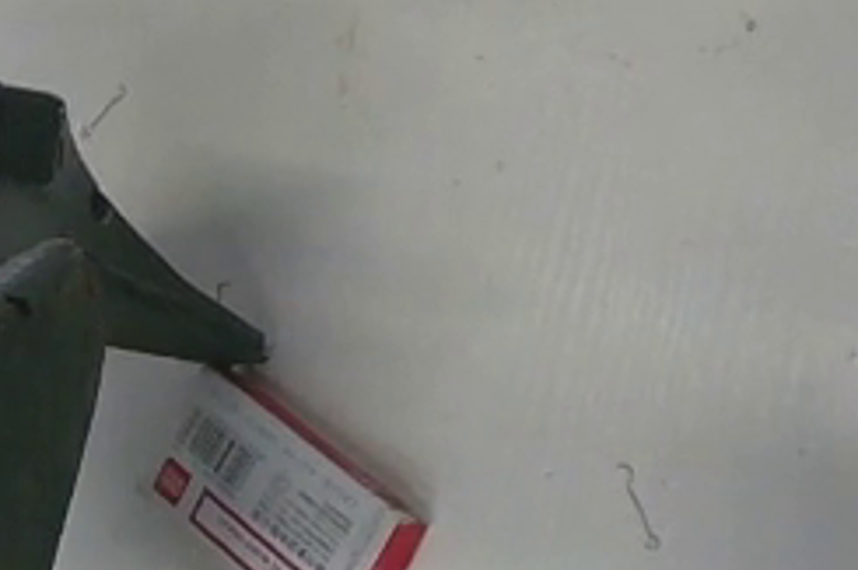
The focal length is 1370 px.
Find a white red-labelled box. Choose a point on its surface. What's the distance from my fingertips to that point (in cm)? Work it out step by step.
Where the fingertips would meet: at (489, 276), depth: about 14.9 cm
White red-labelled box: at (260, 480), depth: about 34.3 cm
Forward = object depth - fingertip depth = 34.3 - 14.9 = 19.4 cm
Right of the fingertips: about -6.0 cm
Down from the fingertips: about 7.5 cm
Total distance = sqrt(forward^2 + right^2 + down^2) = sqrt(19.4^2 + (-6.0)^2 + 7.5^2) = 21.6 cm
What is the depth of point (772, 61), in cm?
31.9
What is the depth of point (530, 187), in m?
0.341
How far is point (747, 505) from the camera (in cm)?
30.0
